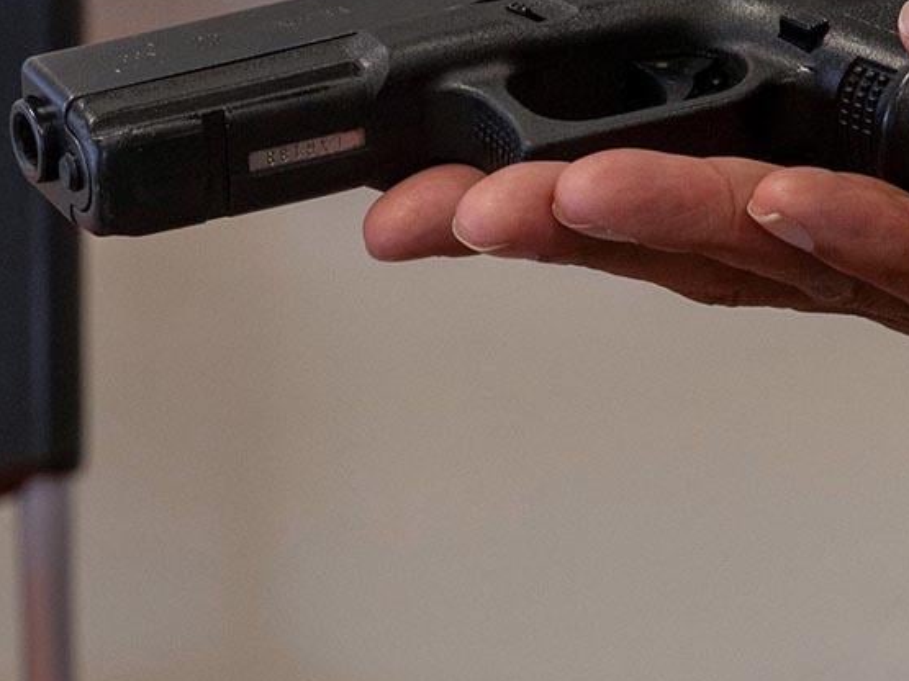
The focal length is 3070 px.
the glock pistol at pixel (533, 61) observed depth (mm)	550
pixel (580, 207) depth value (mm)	509
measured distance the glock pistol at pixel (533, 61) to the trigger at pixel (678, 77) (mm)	30
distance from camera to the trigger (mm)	566
